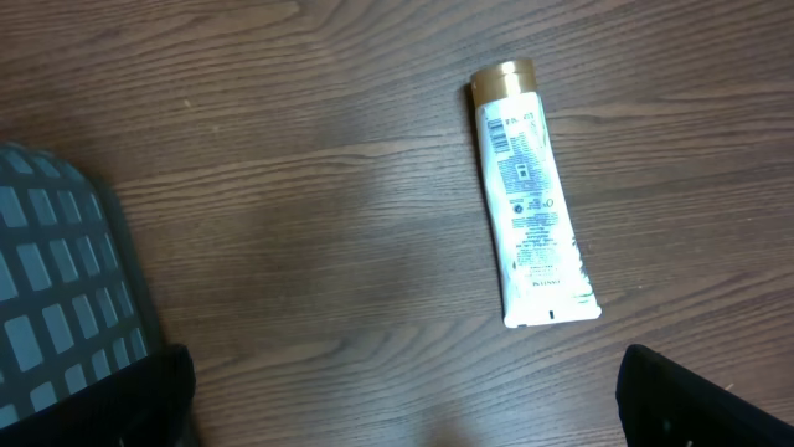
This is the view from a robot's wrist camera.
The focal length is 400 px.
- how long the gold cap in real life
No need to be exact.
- 5 centimetres
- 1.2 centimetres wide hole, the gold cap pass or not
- No
